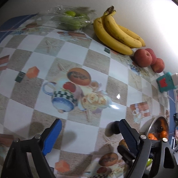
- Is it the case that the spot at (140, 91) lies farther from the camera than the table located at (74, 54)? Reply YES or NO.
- YES
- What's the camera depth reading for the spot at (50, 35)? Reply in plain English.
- Looks like 195 mm.
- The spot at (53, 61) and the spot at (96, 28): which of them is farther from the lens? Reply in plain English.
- That would be the spot at (96, 28).
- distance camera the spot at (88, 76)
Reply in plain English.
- Its depth is about 187 mm.
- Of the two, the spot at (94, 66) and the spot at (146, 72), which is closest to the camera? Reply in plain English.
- The spot at (94, 66) is nearer the lens.
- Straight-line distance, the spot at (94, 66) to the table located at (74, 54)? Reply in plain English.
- 56 mm
